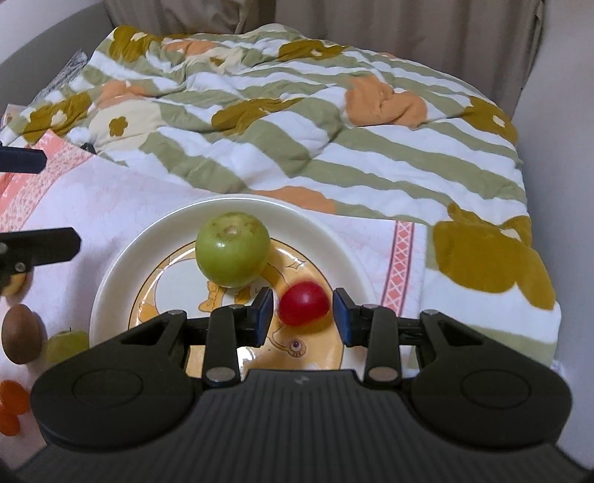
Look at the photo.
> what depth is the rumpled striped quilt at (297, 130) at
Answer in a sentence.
Looking through the camera, the rumpled striped quilt at (297, 130) is about 21.5 inches away.
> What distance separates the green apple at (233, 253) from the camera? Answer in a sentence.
The distance from the camera to the green apple at (233, 253) is 6.6 inches.
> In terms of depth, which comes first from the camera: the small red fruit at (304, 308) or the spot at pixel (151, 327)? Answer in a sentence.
Of the small red fruit at (304, 308) and the spot at pixel (151, 327), the lower depth value goes to the spot at pixel (151, 327).
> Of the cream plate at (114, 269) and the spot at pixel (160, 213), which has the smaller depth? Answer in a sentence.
Depth-wise, of the cream plate at (114, 269) and the spot at pixel (160, 213), the nearer is the cream plate at (114, 269).
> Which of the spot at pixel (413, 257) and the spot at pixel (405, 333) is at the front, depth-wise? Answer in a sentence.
Of the spot at pixel (413, 257) and the spot at pixel (405, 333), the shallower in depth is the spot at pixel (405, 333).
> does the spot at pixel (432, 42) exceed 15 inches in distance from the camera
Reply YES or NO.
YES
